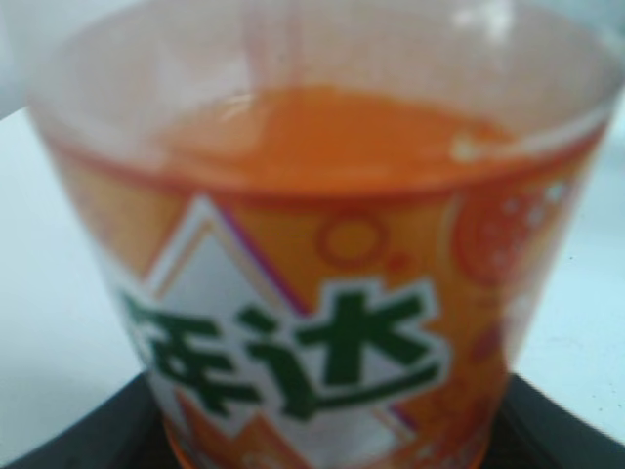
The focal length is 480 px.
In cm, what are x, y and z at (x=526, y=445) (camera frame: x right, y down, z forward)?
(3.2, 3.4, 7.3)

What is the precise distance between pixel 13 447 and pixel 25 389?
25mm

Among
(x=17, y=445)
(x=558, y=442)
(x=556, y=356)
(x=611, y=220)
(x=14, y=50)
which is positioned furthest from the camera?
(x=14, y=50)

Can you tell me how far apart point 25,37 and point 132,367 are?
33.9cm

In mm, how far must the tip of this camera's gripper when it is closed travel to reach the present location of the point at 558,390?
134

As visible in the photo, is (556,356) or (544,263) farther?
(544,263)

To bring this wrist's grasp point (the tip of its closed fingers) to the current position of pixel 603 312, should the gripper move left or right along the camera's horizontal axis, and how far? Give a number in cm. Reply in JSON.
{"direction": "right", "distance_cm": 13.7}

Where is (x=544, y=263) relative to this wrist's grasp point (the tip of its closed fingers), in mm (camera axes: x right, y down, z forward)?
(124, -11, 144)

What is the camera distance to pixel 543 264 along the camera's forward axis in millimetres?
263

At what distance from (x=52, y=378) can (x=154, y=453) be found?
15.8 cm

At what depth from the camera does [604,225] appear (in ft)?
0.93

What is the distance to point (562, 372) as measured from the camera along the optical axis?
20.8cm

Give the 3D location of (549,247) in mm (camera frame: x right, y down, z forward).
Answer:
(134, 16, 274)

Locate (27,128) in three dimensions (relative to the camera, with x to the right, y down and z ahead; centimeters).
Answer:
(-22.2, -7.0, 37.8)

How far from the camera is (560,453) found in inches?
2.70

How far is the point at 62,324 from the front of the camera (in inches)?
9.02

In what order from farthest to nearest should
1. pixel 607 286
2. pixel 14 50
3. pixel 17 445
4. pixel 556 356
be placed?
pixel 14 50
pixel 607 286
pixel 556 356
pixel 17 445

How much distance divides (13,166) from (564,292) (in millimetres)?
354

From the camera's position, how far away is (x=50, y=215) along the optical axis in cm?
29.3

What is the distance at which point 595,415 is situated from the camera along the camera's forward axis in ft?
0.63

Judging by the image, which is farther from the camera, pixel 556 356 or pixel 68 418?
pixel 556 356

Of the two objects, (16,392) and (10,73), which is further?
(10,73)

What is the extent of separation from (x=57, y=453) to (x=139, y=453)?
0.01 m

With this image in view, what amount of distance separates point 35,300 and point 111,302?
0.04 m

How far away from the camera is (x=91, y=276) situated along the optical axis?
0.833ft

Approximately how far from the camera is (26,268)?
0.26 metres

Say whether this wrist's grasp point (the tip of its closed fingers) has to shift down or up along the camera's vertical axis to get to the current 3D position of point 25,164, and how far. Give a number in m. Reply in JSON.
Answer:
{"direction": "up", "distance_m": 0.073}
